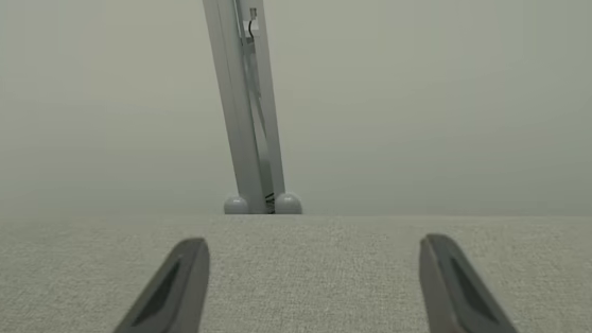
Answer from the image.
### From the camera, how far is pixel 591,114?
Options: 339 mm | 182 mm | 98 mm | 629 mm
629 mm

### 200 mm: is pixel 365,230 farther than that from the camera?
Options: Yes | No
Yes

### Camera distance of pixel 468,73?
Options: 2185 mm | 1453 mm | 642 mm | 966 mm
642 mm

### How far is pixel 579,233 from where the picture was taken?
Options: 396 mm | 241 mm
396 mm

